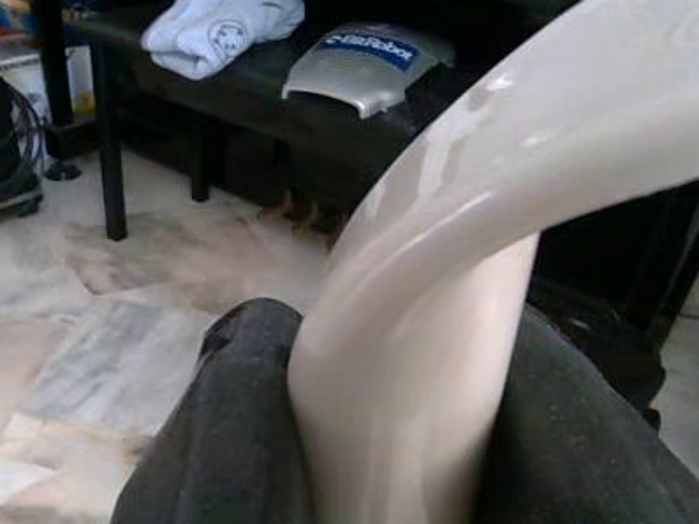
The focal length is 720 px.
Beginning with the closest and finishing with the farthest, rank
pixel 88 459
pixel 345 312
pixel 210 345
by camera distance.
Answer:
pixel 345 312 < pixel 210 345 < pixel 88 459

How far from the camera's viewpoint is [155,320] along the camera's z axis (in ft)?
3.906

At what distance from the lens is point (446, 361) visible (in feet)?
0.206

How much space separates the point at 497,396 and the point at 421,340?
0.044 feet

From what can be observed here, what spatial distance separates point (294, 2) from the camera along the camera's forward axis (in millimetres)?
1119

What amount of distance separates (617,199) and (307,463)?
4.0 cm

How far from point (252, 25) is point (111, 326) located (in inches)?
21.01

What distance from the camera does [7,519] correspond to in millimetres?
828

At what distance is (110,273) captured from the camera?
4.244ft

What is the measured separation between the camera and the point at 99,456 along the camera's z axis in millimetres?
930

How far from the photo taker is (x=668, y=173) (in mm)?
71

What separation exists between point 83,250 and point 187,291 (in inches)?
9.66

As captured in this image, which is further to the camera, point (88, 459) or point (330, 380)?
point (88, 459)

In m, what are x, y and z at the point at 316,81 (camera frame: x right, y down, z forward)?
(-0.048, -0.241, 0.974)

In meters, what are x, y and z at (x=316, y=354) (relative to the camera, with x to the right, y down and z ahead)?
(-0.003, 0.008, 0.064)

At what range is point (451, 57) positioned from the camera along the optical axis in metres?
1.055

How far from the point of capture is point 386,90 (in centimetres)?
96.9

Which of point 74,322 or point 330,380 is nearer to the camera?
point 330,380

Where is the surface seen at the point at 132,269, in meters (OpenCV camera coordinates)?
(-0.411, 0.013, 1.313)

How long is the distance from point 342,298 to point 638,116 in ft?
0.105

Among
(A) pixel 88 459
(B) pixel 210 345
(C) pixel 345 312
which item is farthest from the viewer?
(A) pixel 88 459

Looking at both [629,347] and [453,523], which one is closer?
[453,523]
